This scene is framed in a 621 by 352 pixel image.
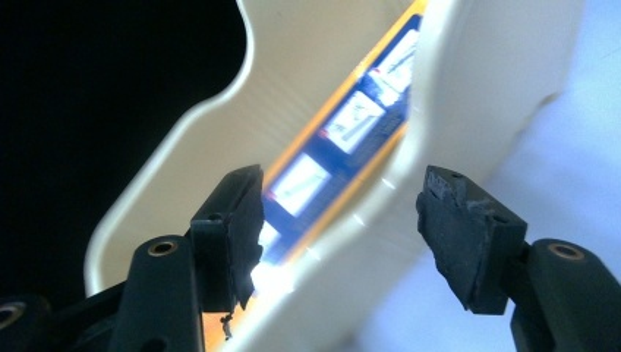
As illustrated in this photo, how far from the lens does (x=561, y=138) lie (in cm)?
23.5

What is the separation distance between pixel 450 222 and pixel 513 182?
0.653 ft

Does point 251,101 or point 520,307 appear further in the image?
point 251,101

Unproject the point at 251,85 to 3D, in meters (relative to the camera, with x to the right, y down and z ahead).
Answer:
(-0.050, -0.077, 0.273)

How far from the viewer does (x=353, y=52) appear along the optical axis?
0.996 ft

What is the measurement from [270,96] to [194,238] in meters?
0.234

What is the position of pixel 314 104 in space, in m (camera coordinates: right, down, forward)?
(0.004, -0.069, 0.311)

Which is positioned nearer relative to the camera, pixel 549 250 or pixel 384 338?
pixel 549 250

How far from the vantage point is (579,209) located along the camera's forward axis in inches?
8.44

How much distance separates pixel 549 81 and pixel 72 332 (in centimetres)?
30.1

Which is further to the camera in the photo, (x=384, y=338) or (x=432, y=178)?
(x=384, y=338)

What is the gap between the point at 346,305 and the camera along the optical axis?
0.743ft

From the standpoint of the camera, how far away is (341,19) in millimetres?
281

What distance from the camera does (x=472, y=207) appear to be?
0.239 feet

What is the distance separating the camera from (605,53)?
0.782 feet

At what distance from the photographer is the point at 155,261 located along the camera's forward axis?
6.0 centimetres

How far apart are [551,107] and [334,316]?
0.753ft
